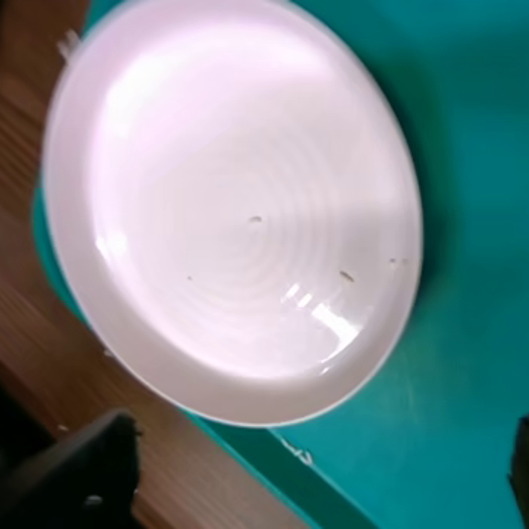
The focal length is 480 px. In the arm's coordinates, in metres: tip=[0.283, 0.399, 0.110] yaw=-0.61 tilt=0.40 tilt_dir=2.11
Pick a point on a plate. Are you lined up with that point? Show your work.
Plate: pixel (231, 190)
Going straight down, the gripper lands at: (413, 294)
Gap right in the image ≈ -0.087 m
Gap up in the image ≈ 0.033 m
Image right, in the arm's axes = (cos(yaw), sin(yaw)) = (cos(-0.61), sin(-0.61)) = (0.820, -0.573)
Image up, in the arm's axes = (-sin(yaw), cos(yaw)) = (0.573, 0.820)
Move = gap right · image right + gap up · image up = -0.087 · (0.820, -0.573) + 0.033 · (0.573, 0.820) = (-0.052, 0.077) m
Goal = tip + move = (0.283, 0.399) + (-0.052, 0.077) = (0.231, 0.476) m
Distance to move = √((-0.052)² + 0.077²) = 0.093 m
Lined up (within 0.02 m)? 0.093 ≥ 0.02, so no
